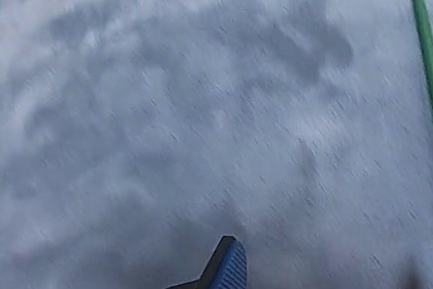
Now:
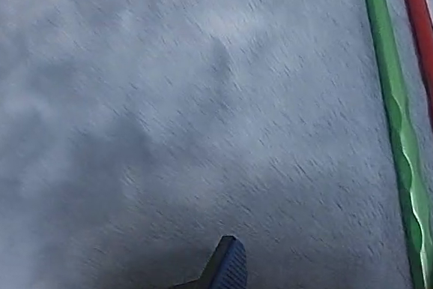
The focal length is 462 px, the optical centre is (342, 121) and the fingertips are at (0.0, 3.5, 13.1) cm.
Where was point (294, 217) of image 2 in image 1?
out of view
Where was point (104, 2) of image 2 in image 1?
[198, 99]
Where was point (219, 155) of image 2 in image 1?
[307, 246]
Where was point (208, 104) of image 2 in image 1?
[297, 202]
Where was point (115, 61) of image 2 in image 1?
[212, 158]
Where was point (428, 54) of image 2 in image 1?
out of view
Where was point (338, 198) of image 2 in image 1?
[407, 285]
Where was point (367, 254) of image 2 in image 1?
out of view
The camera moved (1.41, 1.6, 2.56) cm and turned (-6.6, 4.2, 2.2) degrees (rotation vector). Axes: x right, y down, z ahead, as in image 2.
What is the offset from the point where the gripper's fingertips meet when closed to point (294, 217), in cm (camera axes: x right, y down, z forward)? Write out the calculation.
In image 1: out of view, so can't triangulate
Estimated depth ≈ 13.0 cm
Right of the camera = (x - centre x) × depth / focal length = (294 - 342) × 13.0 / 462 = -1.4 cm
Down from the camera = (y - centre y) × depth / focal length = (217 - 121) × 13.0 / 462 = 2.7 cm
Offset = (right, down, depth) - fingertips = (-1.4, 2.7, 13.0) - (0.0, 3.5, 13.1) = (-1.4, -0.8, -0.1) cm
Between the fingers? yes
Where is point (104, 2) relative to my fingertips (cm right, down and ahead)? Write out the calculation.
In image 1: (198, 99)
Lens distortion: too large to triangulate
Estimated depth ≈ 14.6 cm
Right of the camera ≈ -8.6 cm
Down from the camera ≈ -4.2 cm
Offset = (right, down, depth) - fingertips = (-8.6, -4.2, 14.6) - (0.0, 3.5, 13.1) = (-8.6, -7.7, 1.5) cm
Between the fingers? no
